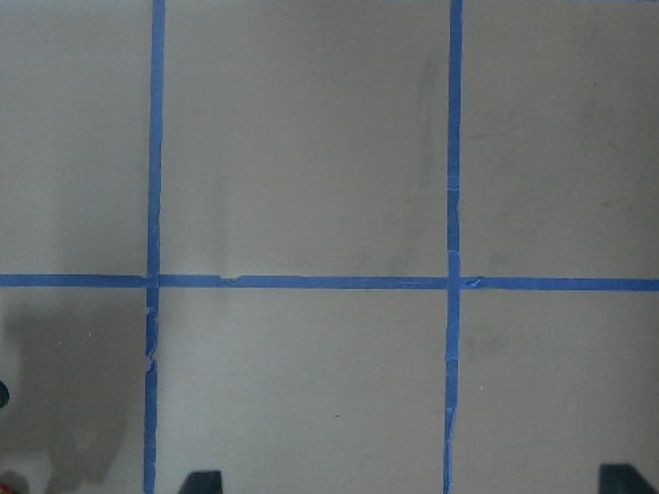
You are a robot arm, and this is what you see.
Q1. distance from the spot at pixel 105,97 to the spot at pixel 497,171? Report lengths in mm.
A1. Estimated: 323 mm.

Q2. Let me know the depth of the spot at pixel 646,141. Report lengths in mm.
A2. That's 494 mm.

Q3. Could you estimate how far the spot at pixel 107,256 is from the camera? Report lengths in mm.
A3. 508 mm, roughly.

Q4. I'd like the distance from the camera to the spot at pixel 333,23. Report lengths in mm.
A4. The camera is 508 mm from the spot at pixel 333,23.

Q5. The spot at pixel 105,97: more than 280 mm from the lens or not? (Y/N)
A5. Y

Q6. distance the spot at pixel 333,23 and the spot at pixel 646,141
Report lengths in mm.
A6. Somewhere around 273 mm.

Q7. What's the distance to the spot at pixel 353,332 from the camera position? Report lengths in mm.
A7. Roughly 498 mm.

